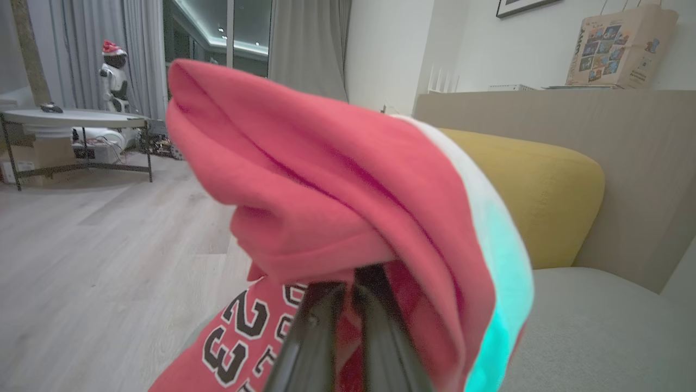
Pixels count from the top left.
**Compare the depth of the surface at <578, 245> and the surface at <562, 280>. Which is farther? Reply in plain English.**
Probably the surface at <578, 245>.

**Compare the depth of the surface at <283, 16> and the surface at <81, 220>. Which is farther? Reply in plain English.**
Probably the surface at <283, 16>.

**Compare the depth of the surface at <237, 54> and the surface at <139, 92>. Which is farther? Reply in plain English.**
Probably the surface at <237, 54>.

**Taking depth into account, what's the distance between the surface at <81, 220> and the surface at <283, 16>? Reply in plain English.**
About 3.11 metres.

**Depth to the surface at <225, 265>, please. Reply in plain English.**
The camera is 1.16 metres from the surface at <225, 265>.

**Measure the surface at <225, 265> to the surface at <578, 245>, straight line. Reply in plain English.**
Just about 1.29 metres.

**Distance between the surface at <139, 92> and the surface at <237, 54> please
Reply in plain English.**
Around 1.26 metres, point to point.

